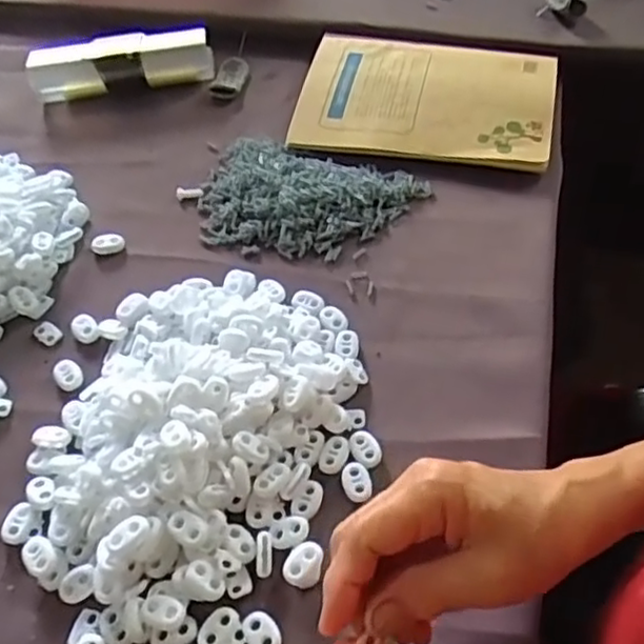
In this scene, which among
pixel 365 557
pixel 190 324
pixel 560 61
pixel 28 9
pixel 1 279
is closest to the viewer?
pixel 365 557

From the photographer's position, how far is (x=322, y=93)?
1.921ft

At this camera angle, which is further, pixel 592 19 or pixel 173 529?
pixel 592 19

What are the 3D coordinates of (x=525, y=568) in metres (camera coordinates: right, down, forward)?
(0.083, 0.100, 0.281)

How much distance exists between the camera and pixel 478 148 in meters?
0.537

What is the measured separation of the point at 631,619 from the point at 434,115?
1.263ft

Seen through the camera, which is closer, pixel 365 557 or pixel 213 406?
pixel 365 557

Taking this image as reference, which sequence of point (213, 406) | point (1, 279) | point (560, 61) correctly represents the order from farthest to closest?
point (560, 61) > point (1, 279) > point (213, 406)

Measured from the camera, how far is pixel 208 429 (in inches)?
15.48

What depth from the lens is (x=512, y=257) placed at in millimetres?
490

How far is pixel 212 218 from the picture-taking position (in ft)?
1.748

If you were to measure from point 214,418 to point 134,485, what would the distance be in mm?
53

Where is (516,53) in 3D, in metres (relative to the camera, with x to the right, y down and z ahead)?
(0.171, -0.237, 0.595)

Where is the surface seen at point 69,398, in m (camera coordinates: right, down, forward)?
(-0.155, 0.047, 0.453)

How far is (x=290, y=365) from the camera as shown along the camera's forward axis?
42.6 centimetres

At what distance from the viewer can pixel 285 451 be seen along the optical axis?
0.406m

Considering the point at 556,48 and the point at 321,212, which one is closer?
the point at 321,212

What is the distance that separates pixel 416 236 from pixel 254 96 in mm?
227

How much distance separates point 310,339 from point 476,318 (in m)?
0.110

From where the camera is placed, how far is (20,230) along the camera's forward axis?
514mm

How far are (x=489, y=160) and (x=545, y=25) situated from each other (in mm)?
187

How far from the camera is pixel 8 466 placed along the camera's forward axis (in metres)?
0.430

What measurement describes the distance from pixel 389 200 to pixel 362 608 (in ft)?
1.029
